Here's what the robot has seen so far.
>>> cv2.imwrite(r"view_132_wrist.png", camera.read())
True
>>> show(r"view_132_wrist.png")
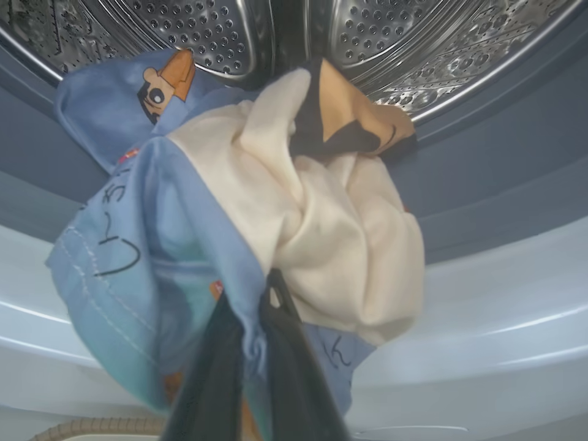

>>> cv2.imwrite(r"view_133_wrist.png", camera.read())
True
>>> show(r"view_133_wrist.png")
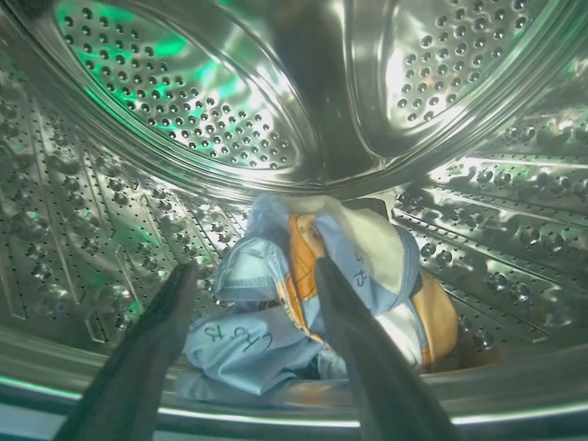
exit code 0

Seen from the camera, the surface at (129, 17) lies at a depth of 247 mm.
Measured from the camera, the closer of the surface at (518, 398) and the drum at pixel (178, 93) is the surface at (518, 398).
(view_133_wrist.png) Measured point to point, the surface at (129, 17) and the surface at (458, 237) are 359 mm apart.
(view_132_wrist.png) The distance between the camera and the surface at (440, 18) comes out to 354 mm.
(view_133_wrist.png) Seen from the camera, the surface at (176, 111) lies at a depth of 311 mm.
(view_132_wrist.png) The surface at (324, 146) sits 98 mm from the camera.
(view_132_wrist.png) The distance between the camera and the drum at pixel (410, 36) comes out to 369 mm.
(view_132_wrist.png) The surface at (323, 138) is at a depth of 96 mm.
